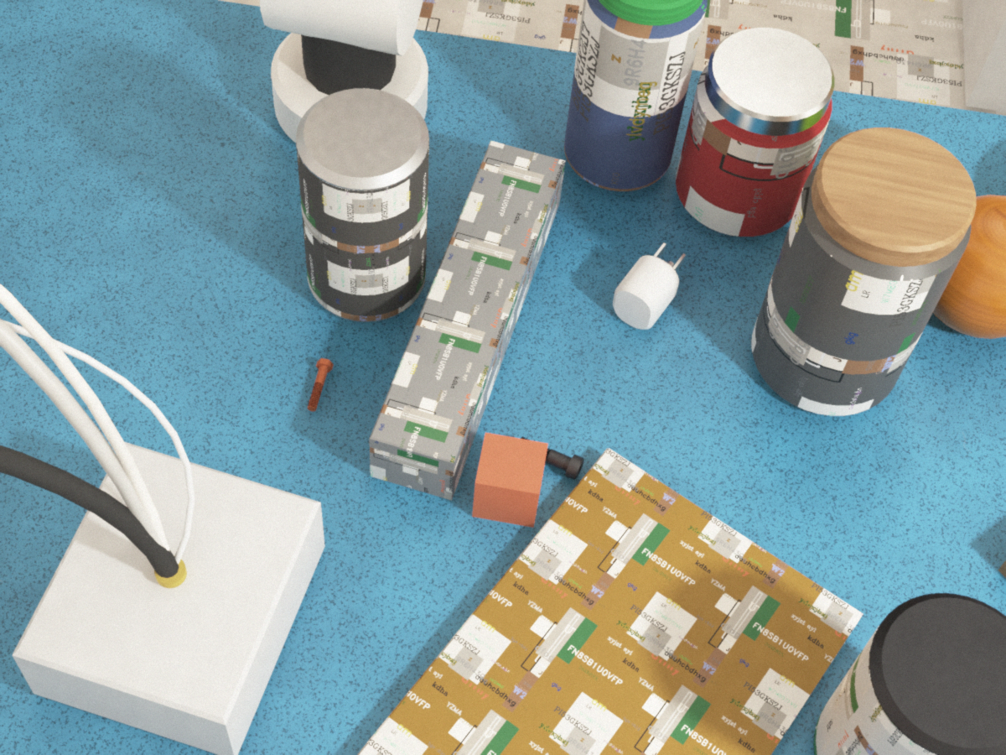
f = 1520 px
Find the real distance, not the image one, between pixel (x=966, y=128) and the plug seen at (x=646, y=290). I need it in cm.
26.4 centimetres

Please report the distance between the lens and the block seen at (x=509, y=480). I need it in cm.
75.0 centimetres

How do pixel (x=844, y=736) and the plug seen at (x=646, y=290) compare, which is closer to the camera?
Pixel (x=844, y=736)

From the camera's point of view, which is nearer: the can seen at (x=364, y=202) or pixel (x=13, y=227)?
The can seen at (x=364, y=202)

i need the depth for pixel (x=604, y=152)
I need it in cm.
86.7 centimetres

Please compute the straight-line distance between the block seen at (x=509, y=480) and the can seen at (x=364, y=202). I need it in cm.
15.4 centimetres

